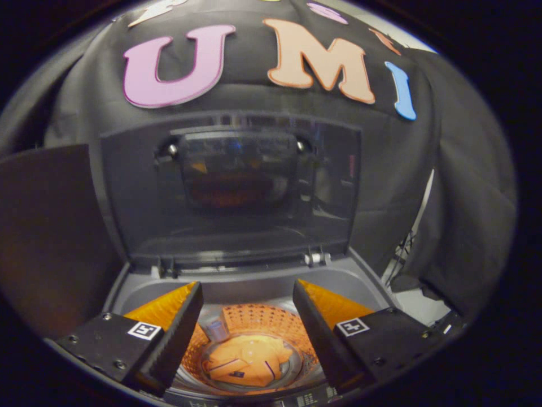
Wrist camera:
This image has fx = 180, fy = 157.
> When you look at this photo, can you tell me which of the two, pixel (326,151) or pixel (390,256), is positioned farther away from the camera that took it?
Pixel (390,256)
> When you look at this photo, can you tell me which of the two, the grey top-loading washing machine located at (247,282) or pixel (187,88), is positioned farther away from the camera that took it?
Pixel (187,88)
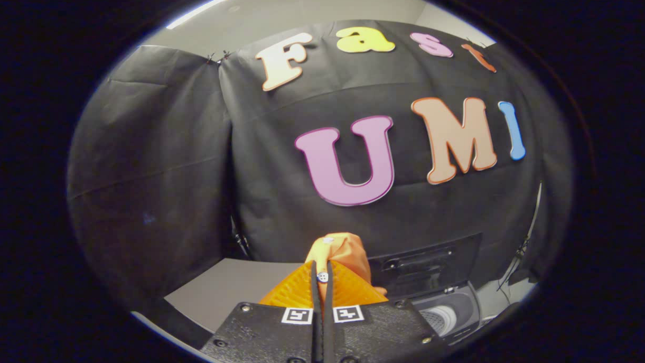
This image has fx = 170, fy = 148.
> When you look at this photo, can you tell me which of the two, pixel (395,178) or pixel (250,122), is positioned farther away from the camera that took it?
Pixel (250,122)
> When you look at this photo, can you tell me which of the two, the plain grey tabletop located at (230,289) or pixel (323,174), is positioned farther away from the camera that took it?
Pixel (323,174)
